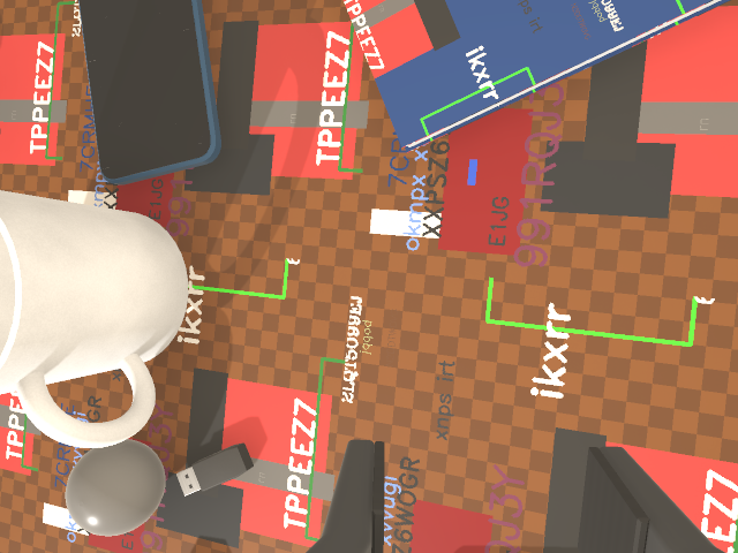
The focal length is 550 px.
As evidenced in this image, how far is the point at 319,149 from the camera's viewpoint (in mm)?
264

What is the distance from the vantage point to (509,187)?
238 millimetres

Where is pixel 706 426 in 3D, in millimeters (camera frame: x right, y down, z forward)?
(133, 60, 216)

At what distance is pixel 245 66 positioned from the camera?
276mm

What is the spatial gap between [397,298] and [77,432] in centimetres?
14.2

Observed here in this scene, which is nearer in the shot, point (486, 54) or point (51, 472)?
point (486, 54)

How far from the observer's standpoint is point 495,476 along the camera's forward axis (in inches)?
9.43

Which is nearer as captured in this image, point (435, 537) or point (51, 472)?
point (435, 537)

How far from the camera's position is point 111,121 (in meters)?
0.289

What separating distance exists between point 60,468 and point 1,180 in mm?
171

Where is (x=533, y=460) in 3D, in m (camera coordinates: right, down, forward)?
(0.071, 0.079, 0.235)

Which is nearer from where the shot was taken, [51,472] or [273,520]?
[273,520]

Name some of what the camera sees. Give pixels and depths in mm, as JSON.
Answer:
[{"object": "mug", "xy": [84, 307], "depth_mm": 219}, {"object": "USB stick", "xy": [216, 469], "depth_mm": 270}, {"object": "ball", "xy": [115, 487], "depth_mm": 250}, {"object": "phone", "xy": [150, 86], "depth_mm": 282}]

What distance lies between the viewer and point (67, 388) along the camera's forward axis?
307mm

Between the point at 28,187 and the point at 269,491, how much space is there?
22.1 centimetres

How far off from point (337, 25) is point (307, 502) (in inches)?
9.06

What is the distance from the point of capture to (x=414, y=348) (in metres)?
0.250

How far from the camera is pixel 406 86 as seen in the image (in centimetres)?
24.1
